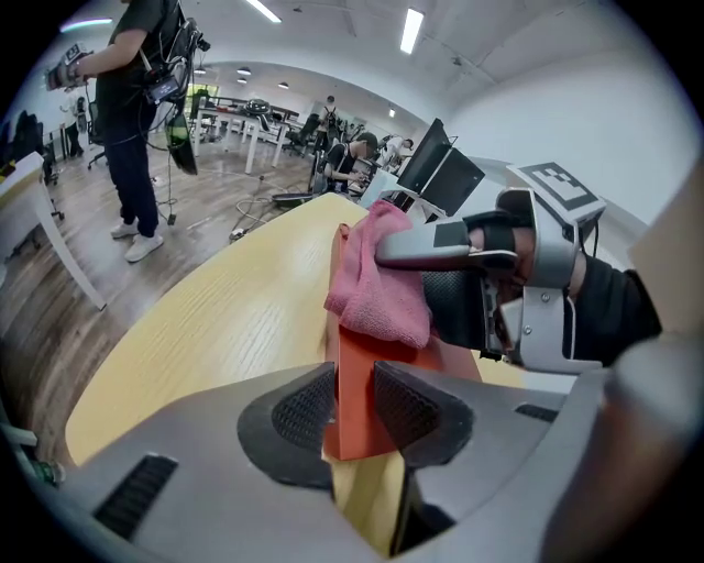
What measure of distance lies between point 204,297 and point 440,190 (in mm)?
1483

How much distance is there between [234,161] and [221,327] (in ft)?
10.021

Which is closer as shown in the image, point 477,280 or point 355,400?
point 355,400

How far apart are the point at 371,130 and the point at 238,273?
23.461 feet

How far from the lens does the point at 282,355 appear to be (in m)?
0.122

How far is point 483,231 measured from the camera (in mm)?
93

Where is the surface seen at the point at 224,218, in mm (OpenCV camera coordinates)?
(-1055, -497, 1128)

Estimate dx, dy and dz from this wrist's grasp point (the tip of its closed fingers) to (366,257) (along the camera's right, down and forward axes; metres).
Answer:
(0.004, -0.071, 0.032)

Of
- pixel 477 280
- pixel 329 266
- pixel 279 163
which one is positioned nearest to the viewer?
pixel 477 280

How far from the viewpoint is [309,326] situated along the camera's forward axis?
0.496 feet

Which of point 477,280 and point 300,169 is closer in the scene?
point 477,280

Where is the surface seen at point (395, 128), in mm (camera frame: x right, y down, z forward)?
(1420, -5021, 4316)

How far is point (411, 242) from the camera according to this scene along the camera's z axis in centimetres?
11.8

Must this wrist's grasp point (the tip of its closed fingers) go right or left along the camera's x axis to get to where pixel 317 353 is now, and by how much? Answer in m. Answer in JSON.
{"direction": "left", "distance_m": 0.039}

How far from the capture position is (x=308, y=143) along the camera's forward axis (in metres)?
3.547

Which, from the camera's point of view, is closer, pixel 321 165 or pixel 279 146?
pixel 321 165

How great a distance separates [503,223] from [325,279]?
0.594ft

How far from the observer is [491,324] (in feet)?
0.365

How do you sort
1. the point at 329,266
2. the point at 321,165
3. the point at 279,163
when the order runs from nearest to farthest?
the point at 329,266 < the point at 321,165 < the point at 279,163

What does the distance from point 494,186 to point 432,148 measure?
925 mm

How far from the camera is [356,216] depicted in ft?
1.280

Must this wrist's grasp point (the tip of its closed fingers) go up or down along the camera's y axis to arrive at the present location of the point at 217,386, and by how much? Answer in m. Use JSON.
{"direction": "down", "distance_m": 0.022}

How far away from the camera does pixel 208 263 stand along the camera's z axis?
0.467 feet

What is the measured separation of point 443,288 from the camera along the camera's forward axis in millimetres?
138

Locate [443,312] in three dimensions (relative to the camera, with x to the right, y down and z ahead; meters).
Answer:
(0.083, 0.031, 0.138)

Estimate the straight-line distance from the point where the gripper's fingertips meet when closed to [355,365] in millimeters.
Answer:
12

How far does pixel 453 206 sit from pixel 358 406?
152.4cm
